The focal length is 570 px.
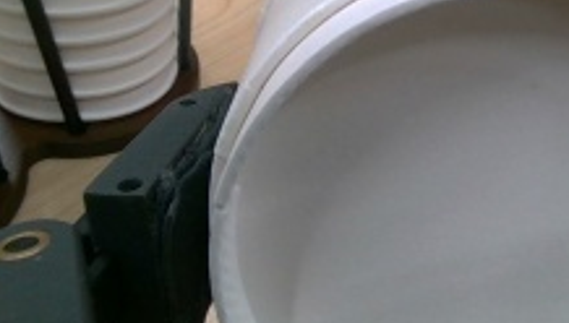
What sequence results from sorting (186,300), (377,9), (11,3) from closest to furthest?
(377,9), (186,300), (11,3)

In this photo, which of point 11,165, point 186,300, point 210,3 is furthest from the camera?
point 210,3

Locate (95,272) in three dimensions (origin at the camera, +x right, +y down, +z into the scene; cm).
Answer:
(-2.3, 1.3, 7.6)

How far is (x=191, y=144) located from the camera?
8.6 cm

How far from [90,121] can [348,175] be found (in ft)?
0.74

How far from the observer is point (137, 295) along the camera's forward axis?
79 mm

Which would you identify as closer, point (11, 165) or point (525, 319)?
point (525, 319)

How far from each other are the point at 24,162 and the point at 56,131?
0.060ft

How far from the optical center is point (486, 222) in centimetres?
7.4

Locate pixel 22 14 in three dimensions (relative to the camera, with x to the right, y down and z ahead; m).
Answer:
(-0.099, -0.058, 0.234)

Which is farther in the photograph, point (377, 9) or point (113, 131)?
point (113, 131)

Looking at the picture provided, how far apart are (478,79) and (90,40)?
210mm

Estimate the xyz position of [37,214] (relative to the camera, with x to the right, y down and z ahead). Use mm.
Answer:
(-100, 21, 257)

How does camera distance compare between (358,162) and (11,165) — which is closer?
(358,162)

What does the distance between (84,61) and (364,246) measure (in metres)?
0.21

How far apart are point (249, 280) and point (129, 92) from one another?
8.29 inches

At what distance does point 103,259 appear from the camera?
78 mm

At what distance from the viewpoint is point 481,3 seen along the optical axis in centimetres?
6.2

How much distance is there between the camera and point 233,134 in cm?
7.6

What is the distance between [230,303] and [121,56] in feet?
0.66

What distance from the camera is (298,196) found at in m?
0.08

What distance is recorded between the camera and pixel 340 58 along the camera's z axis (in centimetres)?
6.8

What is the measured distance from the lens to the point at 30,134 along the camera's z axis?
0.893 feet
